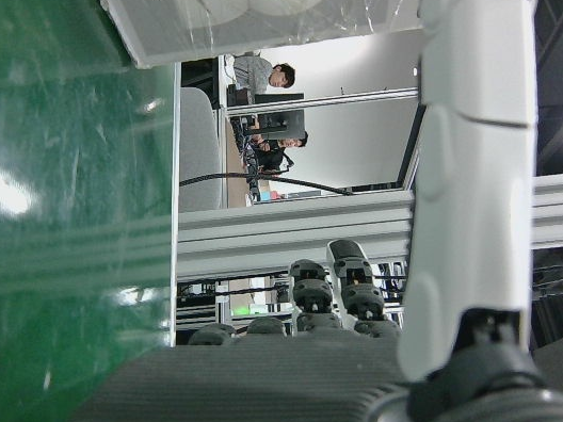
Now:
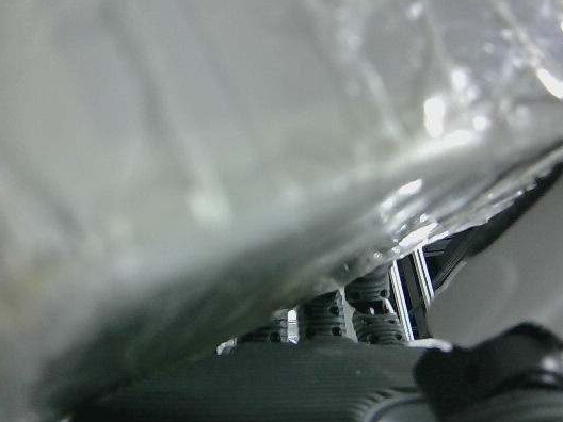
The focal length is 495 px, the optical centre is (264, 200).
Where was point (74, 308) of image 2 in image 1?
out of view
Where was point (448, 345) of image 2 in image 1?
on the gripper
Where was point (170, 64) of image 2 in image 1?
out of view
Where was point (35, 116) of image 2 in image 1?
out of view
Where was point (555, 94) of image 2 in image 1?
out of view
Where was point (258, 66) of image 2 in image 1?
out of view
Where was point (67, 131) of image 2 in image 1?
out of view
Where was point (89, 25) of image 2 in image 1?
out of view
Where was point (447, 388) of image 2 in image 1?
on the gripper
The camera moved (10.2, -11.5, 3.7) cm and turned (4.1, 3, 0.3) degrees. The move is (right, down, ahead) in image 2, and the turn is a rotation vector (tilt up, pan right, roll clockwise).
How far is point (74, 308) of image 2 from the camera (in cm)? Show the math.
Same point in image 1: out of view, so can't triangulate
Depth by eye ≈ 9.4 cm
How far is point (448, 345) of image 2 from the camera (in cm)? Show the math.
Same point in image 1: it moves with the camera, so can't triangulate
Depth by eye ≈ 7.9 cm
